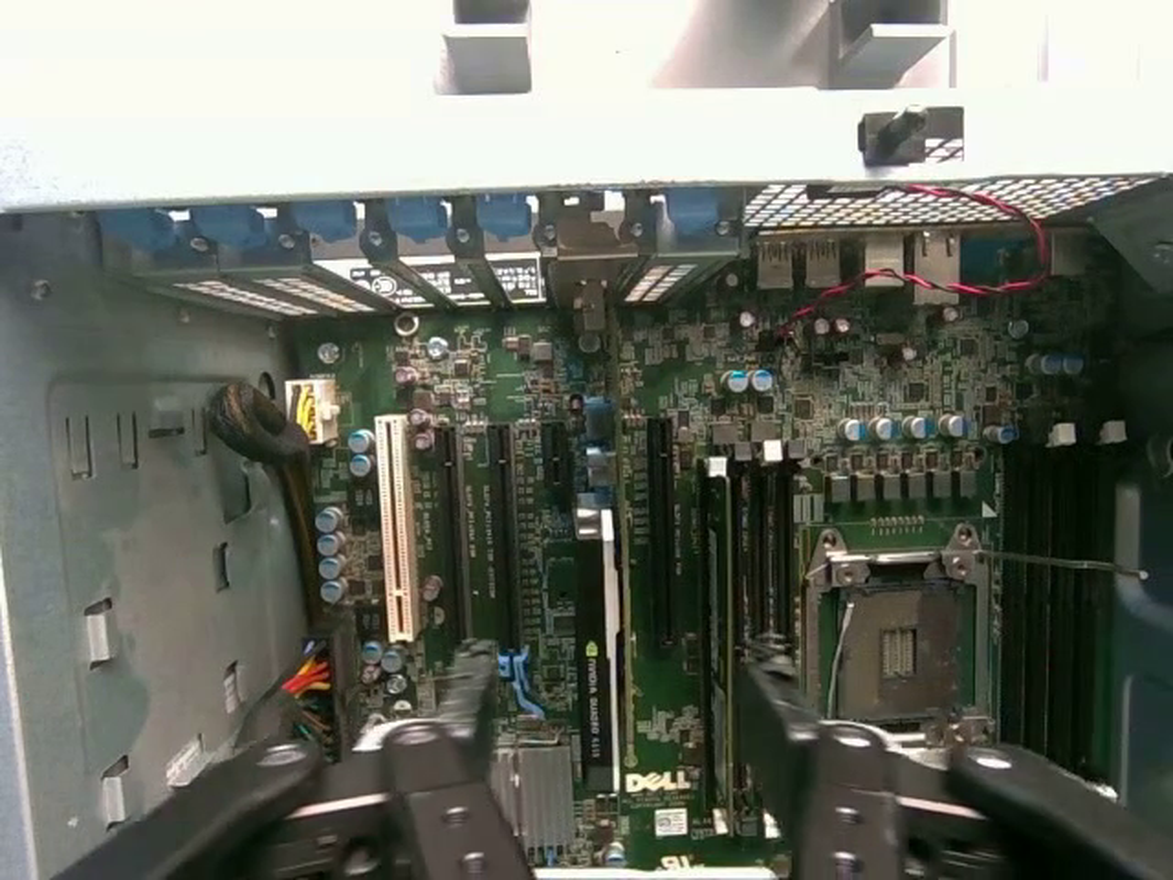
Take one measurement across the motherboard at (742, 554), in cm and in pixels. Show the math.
Actual size ≈ 27.2 cm
Edge pixels: (329, 615), (1004, 517)
Apparent size = sqrt((1004 - 329)^2 + (615 - 517)^2) = 682 px
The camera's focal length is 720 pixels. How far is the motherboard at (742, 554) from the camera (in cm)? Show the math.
Distance = focal length * actual size / apparent size = 720 * 27.2 / 682 = 28.7 cm
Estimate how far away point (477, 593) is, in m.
0.285
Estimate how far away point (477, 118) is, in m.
0.126
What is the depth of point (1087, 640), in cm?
29.4
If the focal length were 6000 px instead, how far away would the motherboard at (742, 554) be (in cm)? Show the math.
Distance = focal length * actual size / apparent size = 6000 * 27.2 / 682 = 239.3 cm
